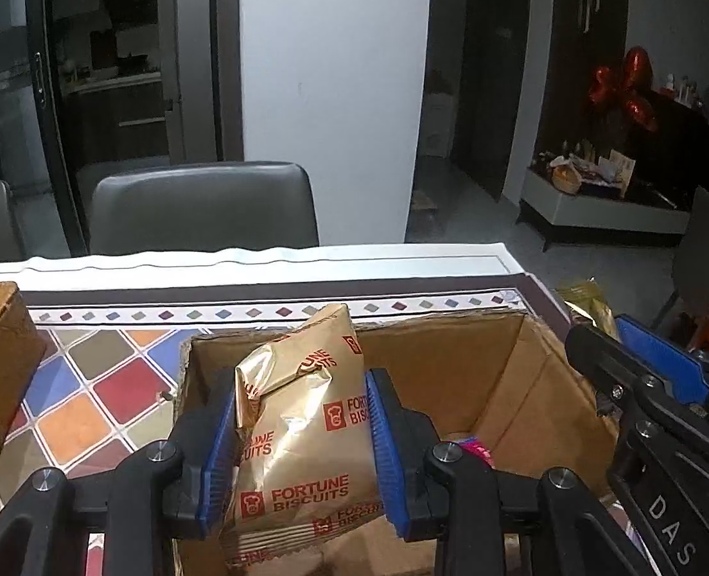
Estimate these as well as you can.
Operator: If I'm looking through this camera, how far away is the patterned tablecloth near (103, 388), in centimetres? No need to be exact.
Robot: About 34 cm.
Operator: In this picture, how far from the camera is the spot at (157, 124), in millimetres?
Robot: About 2711 mm.
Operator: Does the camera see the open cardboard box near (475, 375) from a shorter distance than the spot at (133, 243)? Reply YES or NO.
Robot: YES.
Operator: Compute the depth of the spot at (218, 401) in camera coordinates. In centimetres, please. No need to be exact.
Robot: About 9 cm.
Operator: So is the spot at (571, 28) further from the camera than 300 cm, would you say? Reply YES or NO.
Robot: NO.
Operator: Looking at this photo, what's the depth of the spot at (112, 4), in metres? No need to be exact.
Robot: About 2.18 m.
